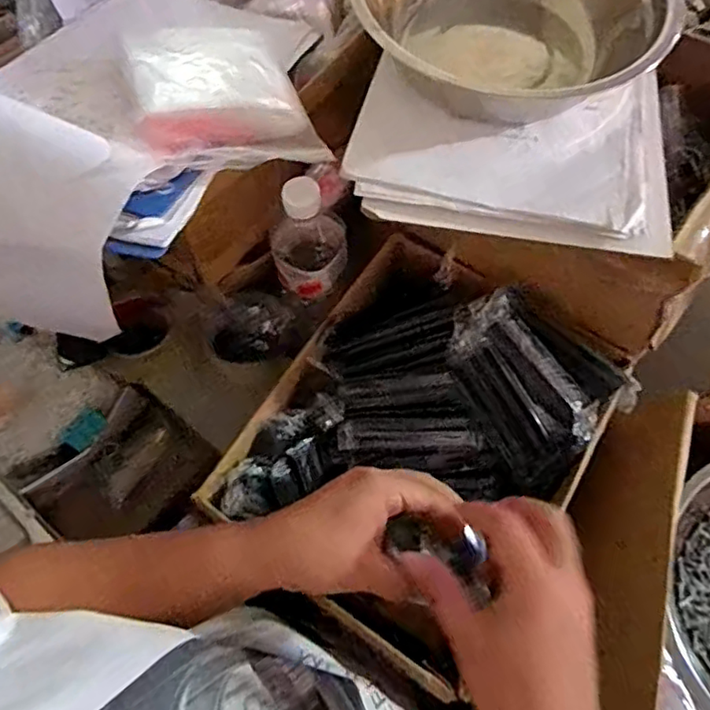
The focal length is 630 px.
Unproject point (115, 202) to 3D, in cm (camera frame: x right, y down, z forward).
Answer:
(-15.9, -10.2, 40.7)

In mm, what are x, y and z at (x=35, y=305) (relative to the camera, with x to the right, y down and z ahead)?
(-259, -43, 507)

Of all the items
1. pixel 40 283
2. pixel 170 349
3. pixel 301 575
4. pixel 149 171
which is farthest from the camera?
pixel 170 349

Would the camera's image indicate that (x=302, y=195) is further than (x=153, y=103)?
Yes

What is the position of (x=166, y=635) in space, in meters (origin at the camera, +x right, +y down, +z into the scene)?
(-0.099, 0.145, 0.342)

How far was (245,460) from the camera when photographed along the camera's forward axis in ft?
1.758

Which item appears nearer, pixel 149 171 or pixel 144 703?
pixel 144 703

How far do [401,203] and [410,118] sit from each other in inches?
3.15

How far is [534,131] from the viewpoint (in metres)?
0.485

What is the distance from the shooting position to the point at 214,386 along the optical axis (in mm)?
654

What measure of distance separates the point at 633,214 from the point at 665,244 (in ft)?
0.102

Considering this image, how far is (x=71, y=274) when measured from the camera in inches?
17.44

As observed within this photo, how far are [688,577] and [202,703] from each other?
43.4 centimetres

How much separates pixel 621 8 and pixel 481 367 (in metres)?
0.306

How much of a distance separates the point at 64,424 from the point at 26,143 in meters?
0.319

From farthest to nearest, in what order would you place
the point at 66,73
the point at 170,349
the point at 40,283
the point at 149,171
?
the point at 170,349 > the point at 66,73 > the point at 40,283 > the point at 149,171

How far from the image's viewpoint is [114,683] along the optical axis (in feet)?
0.974

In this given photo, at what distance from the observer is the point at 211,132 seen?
46.0cm

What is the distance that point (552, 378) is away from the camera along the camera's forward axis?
0.541 m

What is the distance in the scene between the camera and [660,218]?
45.0 cm

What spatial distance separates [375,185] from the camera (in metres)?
0.462

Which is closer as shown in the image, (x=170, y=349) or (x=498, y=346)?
(x=498, y=346)

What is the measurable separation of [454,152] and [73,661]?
0.402 metres
